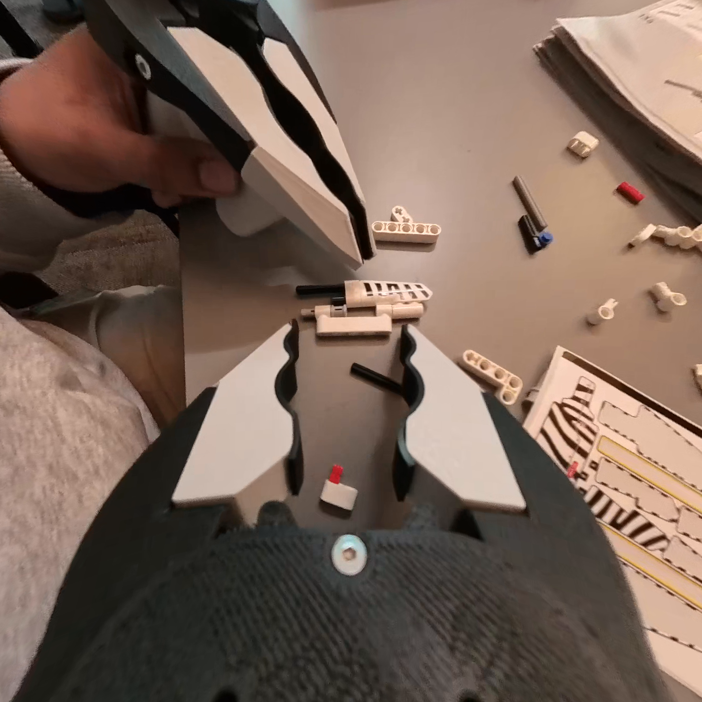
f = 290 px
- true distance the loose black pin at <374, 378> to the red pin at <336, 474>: 0.048 meters.
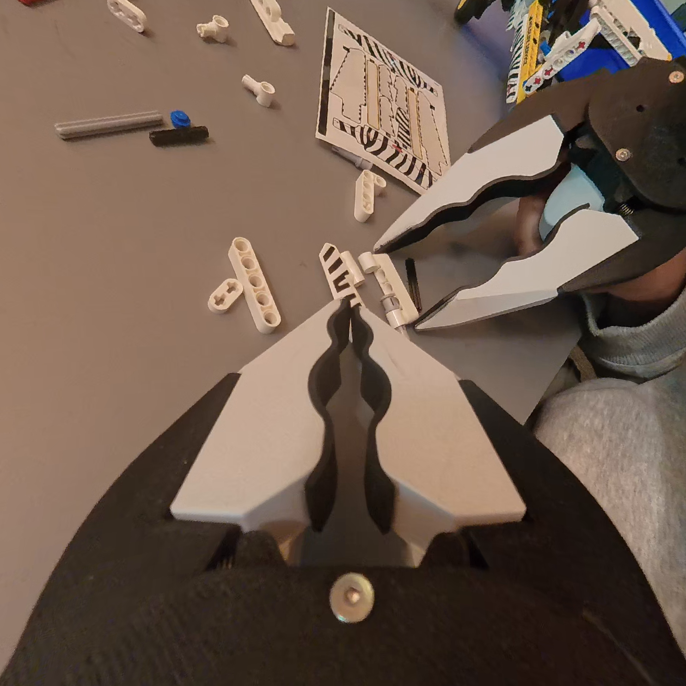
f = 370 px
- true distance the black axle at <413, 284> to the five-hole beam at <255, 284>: 0.086 meters.
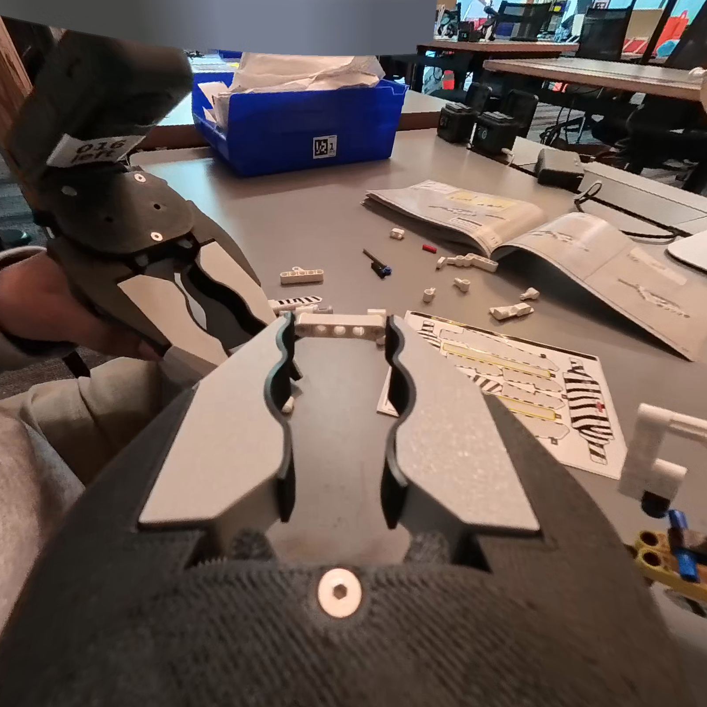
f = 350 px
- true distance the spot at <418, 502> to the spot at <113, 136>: 0.207 meters.
